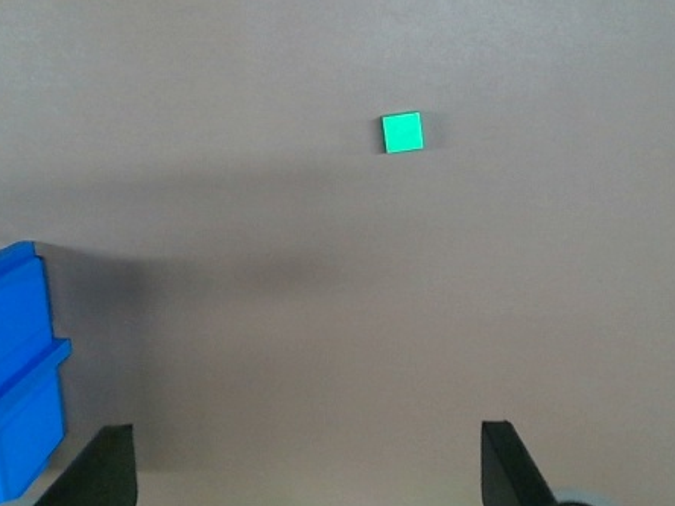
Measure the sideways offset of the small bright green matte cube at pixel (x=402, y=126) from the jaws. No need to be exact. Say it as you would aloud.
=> Right: seven centimetres
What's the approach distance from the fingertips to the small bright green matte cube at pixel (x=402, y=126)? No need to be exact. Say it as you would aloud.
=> Forty-two centimetres
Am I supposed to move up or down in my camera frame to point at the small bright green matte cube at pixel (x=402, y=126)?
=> Up
